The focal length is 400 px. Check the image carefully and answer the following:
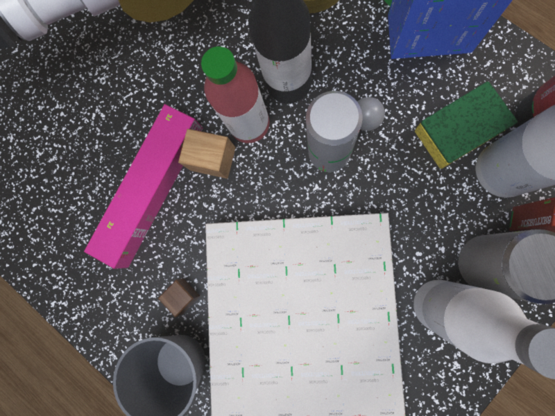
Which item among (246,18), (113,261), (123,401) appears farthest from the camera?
(246,18)

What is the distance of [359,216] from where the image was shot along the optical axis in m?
0.443

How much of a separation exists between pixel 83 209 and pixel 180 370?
24.3cm

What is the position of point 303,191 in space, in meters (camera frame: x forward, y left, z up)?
(0.505, -0.033, 0.020)

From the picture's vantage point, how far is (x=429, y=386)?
18.32 inches

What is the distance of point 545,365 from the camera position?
0.246 m

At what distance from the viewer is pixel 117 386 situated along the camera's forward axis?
420mm

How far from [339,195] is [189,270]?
21.0cm

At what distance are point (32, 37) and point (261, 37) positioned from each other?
22.4 cm

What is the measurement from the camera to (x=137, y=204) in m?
0.484

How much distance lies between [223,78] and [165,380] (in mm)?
363

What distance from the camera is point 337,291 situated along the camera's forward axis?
1.433ft

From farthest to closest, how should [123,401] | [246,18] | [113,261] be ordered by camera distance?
[246,18] > [113,261] > [123,401]

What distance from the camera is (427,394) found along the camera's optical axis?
46.5 centimetres

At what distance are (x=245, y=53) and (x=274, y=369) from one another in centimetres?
39.4

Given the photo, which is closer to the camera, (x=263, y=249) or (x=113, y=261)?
(x=263, y=249)

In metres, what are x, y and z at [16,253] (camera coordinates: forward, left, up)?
(0.532, 0.346, -0.060)

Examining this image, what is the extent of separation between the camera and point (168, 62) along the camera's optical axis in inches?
21.35

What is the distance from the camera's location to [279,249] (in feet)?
1.469

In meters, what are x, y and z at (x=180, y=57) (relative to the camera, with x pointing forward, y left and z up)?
(0.542, 0.131, 0.202)

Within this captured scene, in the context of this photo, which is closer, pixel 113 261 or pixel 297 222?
pixel 297 222

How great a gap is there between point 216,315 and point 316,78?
1.046ft
